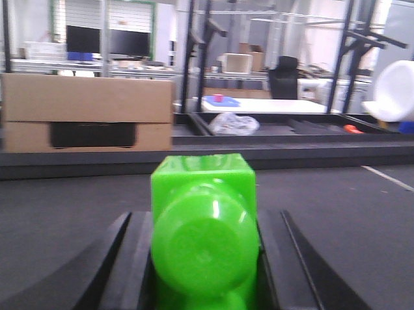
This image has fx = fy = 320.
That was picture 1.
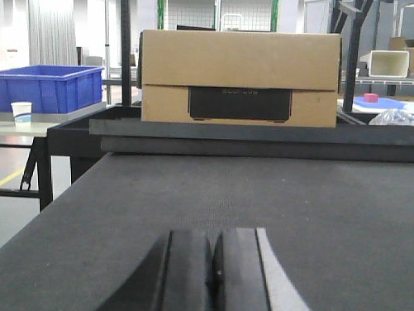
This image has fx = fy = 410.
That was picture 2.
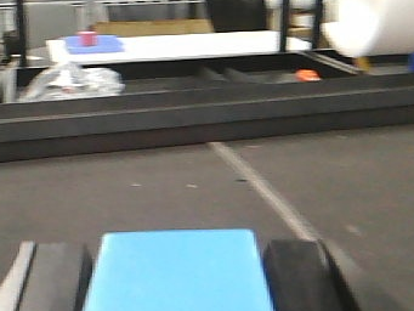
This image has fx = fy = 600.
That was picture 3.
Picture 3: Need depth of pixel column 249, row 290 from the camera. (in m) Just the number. 0.098
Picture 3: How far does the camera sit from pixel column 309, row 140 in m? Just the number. 1.227
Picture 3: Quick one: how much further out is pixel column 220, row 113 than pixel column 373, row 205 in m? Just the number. 0.253
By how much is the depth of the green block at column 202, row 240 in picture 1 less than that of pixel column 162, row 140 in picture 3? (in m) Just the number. 1.097
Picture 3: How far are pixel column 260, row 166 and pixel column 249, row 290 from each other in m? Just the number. 0.991
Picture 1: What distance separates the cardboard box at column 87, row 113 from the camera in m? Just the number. 0.888
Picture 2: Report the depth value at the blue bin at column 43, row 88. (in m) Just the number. 1.483
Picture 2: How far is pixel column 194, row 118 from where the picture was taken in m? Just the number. 0.950
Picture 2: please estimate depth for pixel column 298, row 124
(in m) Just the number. 0.948
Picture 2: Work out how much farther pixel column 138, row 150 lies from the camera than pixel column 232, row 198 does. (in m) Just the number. 0.262
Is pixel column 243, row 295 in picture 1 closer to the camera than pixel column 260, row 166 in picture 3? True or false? True.
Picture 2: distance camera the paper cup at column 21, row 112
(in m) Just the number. 1.418
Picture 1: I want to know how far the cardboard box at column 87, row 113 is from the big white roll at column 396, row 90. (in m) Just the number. 1.616
